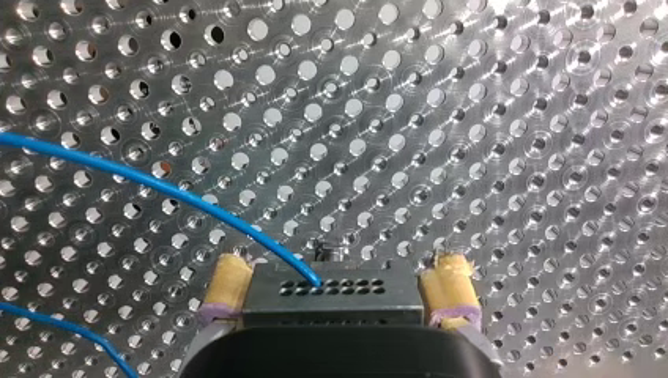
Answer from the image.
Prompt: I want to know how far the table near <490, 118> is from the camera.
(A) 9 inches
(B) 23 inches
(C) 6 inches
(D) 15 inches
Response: A

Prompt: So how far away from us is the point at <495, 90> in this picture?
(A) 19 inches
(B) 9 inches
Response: B

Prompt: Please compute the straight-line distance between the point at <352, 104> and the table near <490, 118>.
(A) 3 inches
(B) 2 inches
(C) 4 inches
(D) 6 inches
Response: A

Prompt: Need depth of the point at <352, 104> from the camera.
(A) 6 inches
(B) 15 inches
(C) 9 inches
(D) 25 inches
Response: C

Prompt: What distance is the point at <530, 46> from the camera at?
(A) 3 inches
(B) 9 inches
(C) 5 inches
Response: B

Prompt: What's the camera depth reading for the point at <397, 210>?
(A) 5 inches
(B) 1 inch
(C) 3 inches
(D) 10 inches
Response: D

